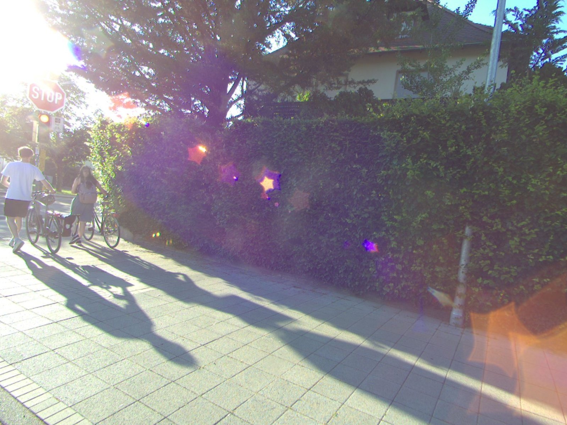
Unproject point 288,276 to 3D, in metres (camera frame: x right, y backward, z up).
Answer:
(0.11, -6.47, -1.15)

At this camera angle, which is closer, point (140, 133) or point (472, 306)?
point (472, 306)

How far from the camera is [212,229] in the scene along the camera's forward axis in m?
7.81

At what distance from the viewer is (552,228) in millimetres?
4114

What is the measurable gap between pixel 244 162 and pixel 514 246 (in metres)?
4.59

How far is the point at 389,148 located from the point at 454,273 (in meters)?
1.97

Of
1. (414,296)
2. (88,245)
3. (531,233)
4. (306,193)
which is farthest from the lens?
(88,245)

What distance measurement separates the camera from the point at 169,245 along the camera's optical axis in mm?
8162

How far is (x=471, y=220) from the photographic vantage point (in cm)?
460

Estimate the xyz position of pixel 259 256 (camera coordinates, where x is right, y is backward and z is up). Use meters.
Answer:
(-0.46, -6.79, -0.83)

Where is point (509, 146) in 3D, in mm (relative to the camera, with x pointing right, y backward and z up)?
(2915, -4392, 821)

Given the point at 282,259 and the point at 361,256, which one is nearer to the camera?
the point at 361,256

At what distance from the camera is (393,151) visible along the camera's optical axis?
16.9 feet

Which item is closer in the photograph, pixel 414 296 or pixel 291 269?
pixel 414 296

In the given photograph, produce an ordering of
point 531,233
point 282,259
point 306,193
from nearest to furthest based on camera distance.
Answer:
point 531,233
point 306,193
point 282,259

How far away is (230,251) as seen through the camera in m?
7.17

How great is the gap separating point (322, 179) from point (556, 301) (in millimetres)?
3735

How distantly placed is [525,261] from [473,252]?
2.02ft

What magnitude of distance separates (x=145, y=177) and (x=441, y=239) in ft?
21.3

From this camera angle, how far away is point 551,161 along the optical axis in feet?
13.6

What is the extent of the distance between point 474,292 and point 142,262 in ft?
18.7

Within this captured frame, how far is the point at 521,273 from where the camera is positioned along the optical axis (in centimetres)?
438

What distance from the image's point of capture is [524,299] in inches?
172
